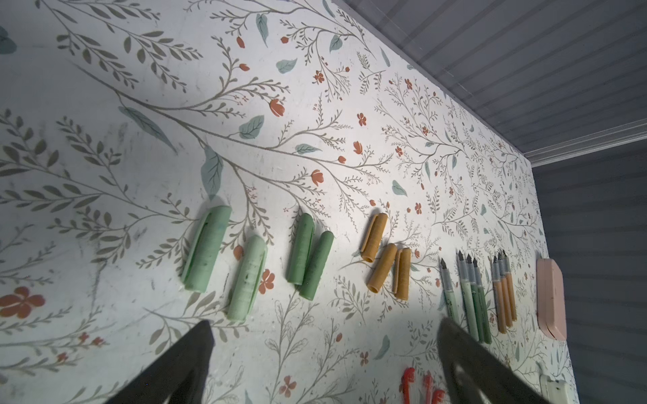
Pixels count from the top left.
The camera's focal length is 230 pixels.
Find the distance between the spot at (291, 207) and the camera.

around 0.209 metres

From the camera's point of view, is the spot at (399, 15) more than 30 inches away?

no

